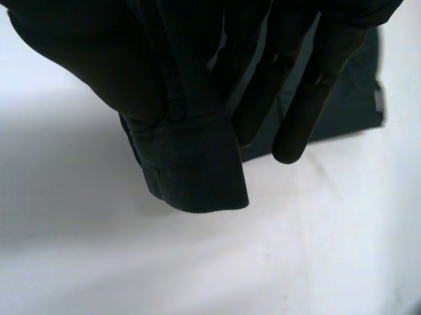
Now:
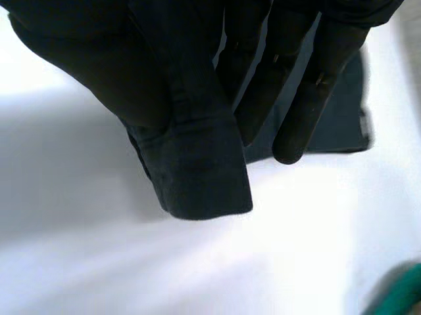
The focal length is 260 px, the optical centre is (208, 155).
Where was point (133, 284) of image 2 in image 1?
[198, 265]
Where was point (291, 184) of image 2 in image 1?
[341, 194]
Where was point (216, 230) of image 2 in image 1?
[270, 228]
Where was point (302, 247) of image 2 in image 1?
[347, 255]
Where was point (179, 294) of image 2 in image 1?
[235, 280]
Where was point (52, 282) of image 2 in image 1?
[136, 253]
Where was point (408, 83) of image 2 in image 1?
out of view
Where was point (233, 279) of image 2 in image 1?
[282, 275]
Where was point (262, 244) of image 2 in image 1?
[310, 247]
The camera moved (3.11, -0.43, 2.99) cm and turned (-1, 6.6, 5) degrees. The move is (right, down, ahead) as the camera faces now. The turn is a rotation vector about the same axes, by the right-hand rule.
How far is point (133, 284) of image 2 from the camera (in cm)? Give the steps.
In image 1: (198, 265)
Lens distortion: small
With the camera's turn undone = (198, 265) rotated by (1, -6.6, -5) degrees = (177, 262)
Parallax in x = 177 − 133 = 44 px
Pixels from centre = 177 − 208 = -31 px
Depth = (focal length × move right − pixels from centre × move ahead) ÷ parallax = (260 × 3.11 − (-31) × 2.99) ÷ 44 = (808.6 − (-92.69)) ÷ 44 = 901.29 ÷ 44 = 20.5 cm
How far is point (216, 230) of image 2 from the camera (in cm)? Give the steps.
In image 1: (270, 228)
Lens distortion: small
With the camera's turn undone = (270, 228) rotated by (1, -6.6, -5) degrees = (245, 217)
Parallax in x = 245 − 216 = 29 px
Pixels from centre = 245 − 208 = 37 px
Depth = (focal length × move right − pixels from centre × move ahead) ÷ parallax = (260 × 3.11 − 37 × 2.99) ÷ 29 = (808.6 − 110.63) ÷ 29 = 697.97 ÷ 29 = 24.1 cm
